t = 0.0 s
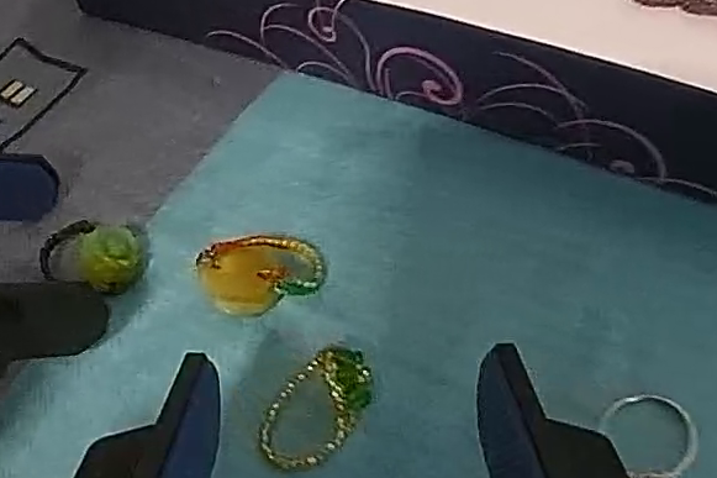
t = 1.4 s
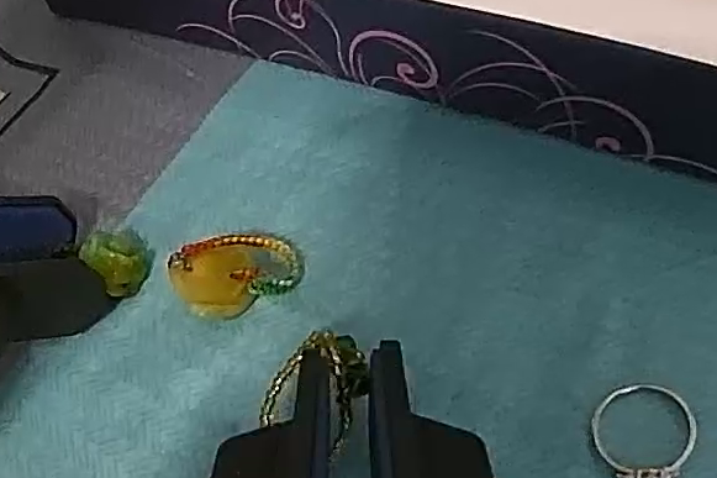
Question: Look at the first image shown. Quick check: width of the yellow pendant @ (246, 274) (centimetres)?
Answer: 1.6 centimeters

